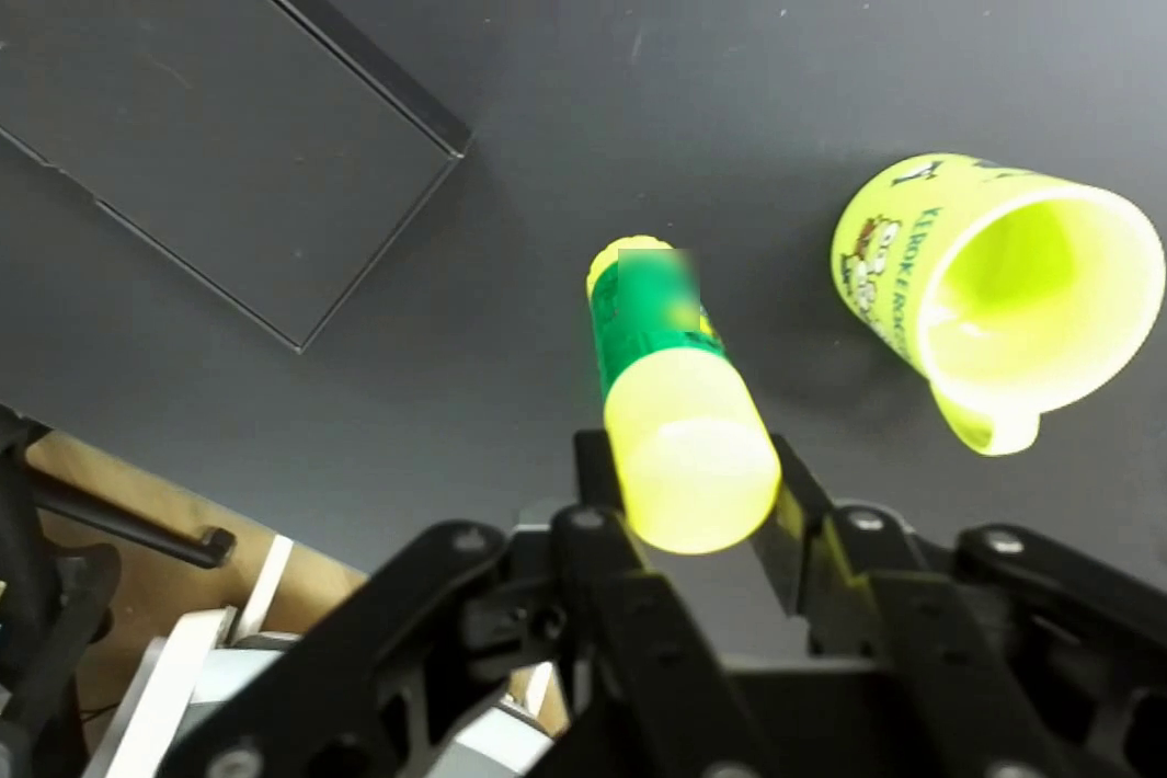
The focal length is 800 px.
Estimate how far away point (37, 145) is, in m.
0.28
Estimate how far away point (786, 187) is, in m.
0.36
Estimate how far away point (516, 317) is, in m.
0.39
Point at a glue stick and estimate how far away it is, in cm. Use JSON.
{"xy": [656, 312], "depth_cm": 18.6}
